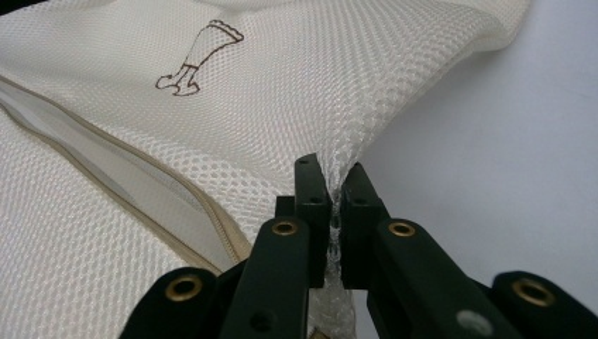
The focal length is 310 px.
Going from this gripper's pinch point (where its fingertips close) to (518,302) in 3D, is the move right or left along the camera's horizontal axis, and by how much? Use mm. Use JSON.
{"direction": "right", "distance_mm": 29}

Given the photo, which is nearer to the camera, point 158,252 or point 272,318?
point 272,318

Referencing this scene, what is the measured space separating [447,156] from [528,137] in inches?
1.81

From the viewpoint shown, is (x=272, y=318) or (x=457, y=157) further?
(x=457, y=157)

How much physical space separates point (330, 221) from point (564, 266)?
13.1cm

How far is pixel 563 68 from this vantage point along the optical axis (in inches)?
7.73

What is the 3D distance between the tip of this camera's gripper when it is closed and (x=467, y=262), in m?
0.092

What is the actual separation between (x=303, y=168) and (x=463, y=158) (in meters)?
0.125

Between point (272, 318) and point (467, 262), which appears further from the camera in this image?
point (467, 262)

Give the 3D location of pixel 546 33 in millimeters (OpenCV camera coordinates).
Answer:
(175, -96, 215)

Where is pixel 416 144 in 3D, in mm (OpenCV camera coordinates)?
(74, -15, 191)

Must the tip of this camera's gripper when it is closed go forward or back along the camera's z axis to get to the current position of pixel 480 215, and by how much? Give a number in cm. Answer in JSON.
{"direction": "forward", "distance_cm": 4.8}

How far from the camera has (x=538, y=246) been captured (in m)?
0.146

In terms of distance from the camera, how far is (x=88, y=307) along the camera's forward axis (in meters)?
0.126

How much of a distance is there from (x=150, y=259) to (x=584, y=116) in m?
0.246

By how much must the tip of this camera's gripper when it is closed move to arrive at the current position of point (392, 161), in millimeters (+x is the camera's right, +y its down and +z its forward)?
(49, -11, 76)

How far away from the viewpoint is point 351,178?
93 mm

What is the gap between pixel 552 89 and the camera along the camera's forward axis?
0.623ft

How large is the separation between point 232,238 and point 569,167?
178 mm

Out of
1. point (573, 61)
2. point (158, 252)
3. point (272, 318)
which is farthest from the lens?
point (573, 61)

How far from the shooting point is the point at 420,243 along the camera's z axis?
66 millimetres

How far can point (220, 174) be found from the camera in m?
0.137

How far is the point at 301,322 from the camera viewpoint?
0.158ft

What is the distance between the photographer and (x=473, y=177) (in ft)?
0.564

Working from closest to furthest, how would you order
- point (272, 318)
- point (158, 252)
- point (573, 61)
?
1. point (272, 318)
2. point (158, 252)
3. point (573, 61)

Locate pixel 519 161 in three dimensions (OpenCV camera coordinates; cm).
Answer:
(12.4, -0.4, 17.0)
